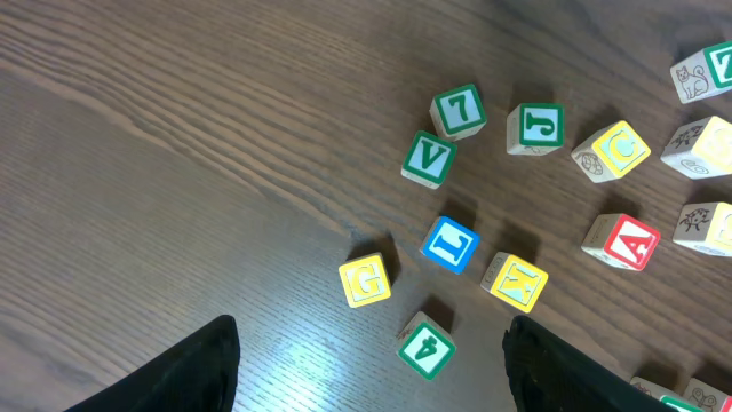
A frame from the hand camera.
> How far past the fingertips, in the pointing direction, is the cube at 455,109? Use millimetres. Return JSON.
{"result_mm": 191}
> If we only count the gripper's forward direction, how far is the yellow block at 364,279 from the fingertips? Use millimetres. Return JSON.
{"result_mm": 136}
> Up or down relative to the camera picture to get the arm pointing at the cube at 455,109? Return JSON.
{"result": "up"}
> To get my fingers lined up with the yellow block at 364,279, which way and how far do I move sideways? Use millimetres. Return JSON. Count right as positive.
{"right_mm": -2}
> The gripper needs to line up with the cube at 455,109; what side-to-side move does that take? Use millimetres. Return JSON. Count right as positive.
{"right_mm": 61}
